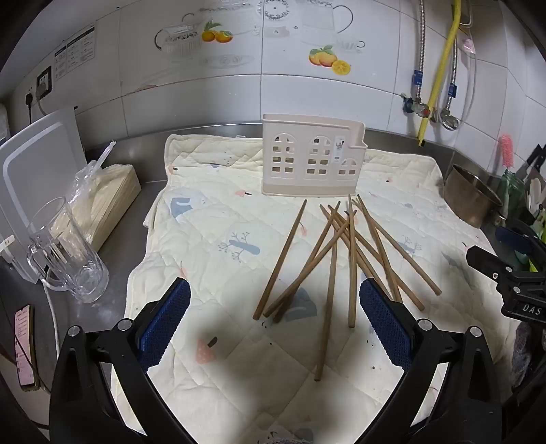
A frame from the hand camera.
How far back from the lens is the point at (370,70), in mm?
Depth: 360 millimetres.

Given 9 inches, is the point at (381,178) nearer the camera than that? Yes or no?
No.

